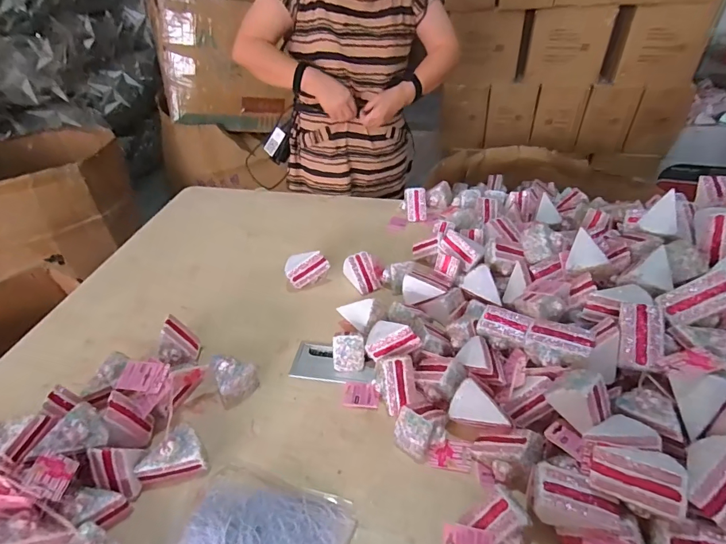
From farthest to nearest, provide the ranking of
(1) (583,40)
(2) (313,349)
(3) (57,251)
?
(1) (583,40), (3) (57,251), (2) (313,349)

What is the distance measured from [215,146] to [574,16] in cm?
210.6

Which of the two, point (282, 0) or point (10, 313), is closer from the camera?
point (282, 0)

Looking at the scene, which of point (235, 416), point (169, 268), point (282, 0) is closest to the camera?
point (235, 416)

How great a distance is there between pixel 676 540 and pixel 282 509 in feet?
1.539

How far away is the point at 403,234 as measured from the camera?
1.154 meters

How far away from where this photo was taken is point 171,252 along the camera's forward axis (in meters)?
1.079

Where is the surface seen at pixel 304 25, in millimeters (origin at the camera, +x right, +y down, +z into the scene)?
(-165, -690, 1182)

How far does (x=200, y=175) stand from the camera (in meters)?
2.475

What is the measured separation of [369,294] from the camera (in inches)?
36.64

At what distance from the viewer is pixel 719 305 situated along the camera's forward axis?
0.592 metres

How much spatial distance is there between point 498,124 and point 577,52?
0.538 metres

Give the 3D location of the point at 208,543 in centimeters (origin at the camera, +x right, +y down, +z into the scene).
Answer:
(-19.2, 33.8, 52.6)

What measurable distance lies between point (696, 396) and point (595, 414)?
0.397ft

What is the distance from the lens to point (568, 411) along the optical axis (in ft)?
1.878

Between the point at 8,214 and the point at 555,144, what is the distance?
9.146 ft

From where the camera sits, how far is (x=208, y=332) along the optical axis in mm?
866

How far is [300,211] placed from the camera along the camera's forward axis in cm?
129.1

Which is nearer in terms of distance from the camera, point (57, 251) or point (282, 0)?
point (282, 0)

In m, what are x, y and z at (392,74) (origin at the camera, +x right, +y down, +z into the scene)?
(0.086, -0.575, 1.229)

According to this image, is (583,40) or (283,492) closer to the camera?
(283,492)

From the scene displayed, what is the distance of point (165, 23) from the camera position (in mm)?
2287

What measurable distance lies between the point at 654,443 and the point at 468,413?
0.753ft
